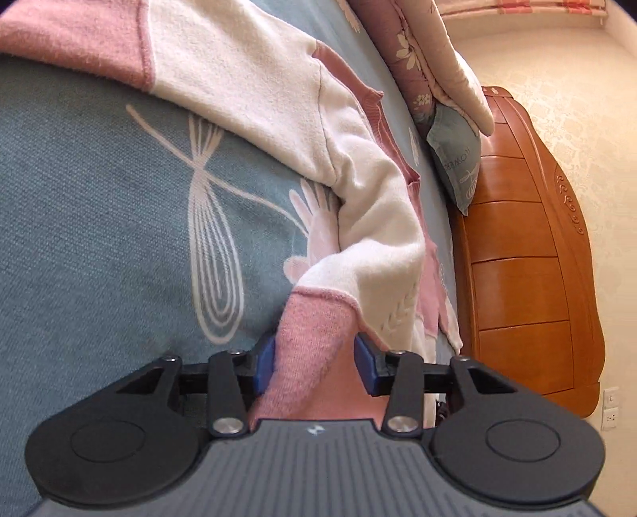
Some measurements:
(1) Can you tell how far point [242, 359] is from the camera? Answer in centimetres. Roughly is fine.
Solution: approx. 10 centimetres
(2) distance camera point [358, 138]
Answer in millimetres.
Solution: approx. 268 millimetres
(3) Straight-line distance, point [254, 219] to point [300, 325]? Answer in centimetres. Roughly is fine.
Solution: approx. 6 centimetres
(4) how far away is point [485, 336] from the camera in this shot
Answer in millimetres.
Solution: approx. 892 millimetres
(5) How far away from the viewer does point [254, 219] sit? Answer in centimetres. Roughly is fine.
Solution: approx. 15 centimetres
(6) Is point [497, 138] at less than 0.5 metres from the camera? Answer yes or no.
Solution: no
